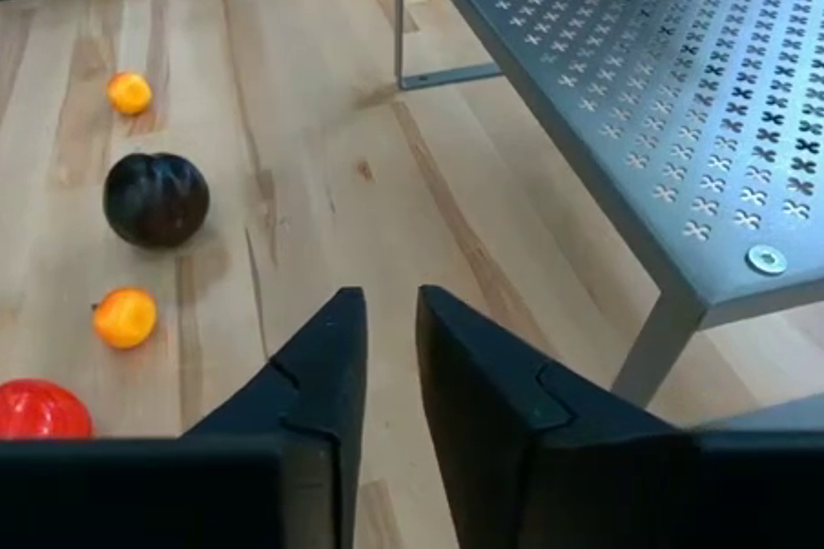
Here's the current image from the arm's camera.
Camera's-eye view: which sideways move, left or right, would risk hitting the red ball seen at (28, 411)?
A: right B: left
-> B
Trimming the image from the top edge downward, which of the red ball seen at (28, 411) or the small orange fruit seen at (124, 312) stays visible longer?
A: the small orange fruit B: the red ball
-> B
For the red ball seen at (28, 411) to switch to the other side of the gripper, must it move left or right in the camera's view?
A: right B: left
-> A
